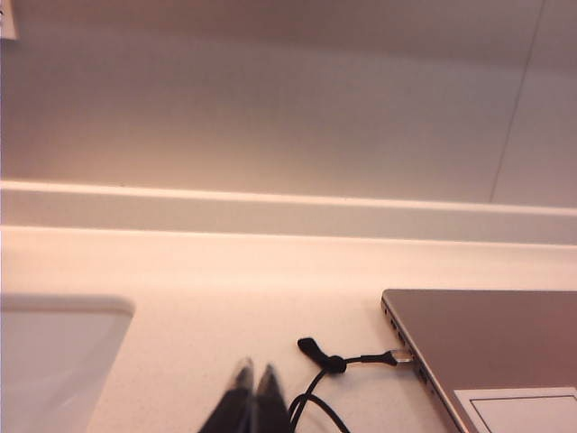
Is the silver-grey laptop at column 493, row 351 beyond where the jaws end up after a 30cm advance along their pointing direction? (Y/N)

N

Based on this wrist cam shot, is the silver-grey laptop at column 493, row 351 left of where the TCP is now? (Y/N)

N

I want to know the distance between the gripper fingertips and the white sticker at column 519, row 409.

roughly 9.6in

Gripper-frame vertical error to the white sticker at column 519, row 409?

down 6.2in

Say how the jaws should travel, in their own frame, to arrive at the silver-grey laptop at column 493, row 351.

right 6.3in; down 6.6in; forward 6.6in

